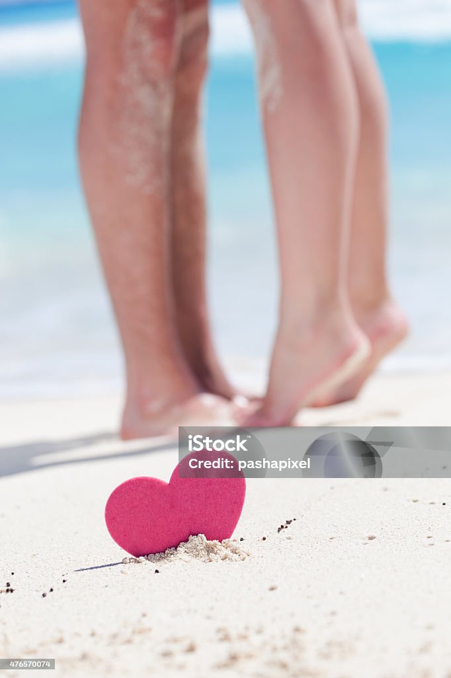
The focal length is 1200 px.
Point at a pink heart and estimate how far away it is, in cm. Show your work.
Position in the image: (174, 509)
Endpoints: (106, 526), (245, 491)
Span in the image = √((245 - 106)² + (526 - 491)²) = 143 px
Real span ≈ 9.8 cm
Distance = focal length × real span / span in the image = 1200 × 9.8 / 143 = 82.2 cm
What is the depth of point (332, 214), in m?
1.182
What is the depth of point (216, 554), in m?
0.816
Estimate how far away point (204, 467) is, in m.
0.839
